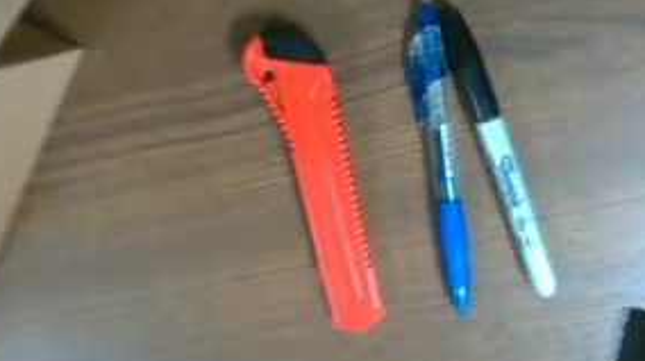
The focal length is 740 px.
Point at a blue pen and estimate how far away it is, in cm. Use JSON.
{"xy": [428, 53], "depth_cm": 32.2}
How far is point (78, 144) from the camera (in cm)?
36.3
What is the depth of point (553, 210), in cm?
33.2
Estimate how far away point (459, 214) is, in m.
0.330
